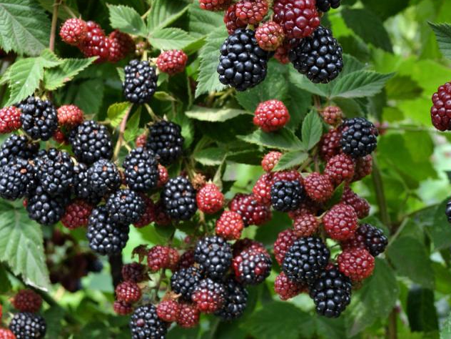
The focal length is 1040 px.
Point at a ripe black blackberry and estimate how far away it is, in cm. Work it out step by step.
Location: (242, 61)
Edge pixels: (242, 28), (242, 91)
Size in pixels = 91 - 28 = 63 px
True size ≈ 2.6 cm
Depth = focal length · true size / size in pixels = 1040 · 2.6 / 63 = 42.9 cm
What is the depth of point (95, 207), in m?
0.486
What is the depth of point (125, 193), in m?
0.473
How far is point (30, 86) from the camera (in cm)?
48.1
